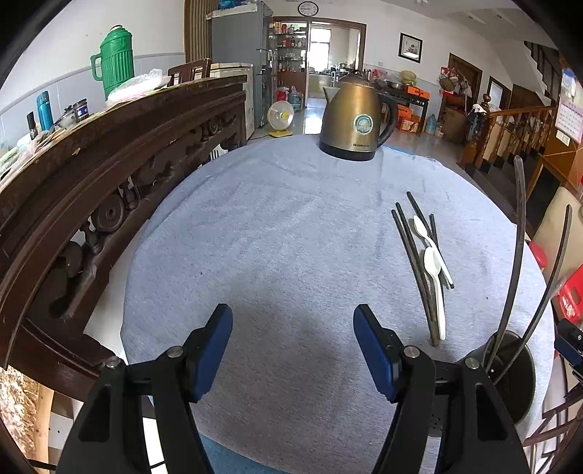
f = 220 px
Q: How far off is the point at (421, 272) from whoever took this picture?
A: ~27.5 cm
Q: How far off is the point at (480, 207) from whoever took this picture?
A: ~42.4 cm
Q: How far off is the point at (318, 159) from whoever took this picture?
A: ~50.6 cm
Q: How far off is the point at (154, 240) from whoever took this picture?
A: ~30.0 cm
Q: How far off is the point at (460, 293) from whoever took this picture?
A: ~25.0 cm
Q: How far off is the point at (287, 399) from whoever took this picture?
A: ~16.9 cm
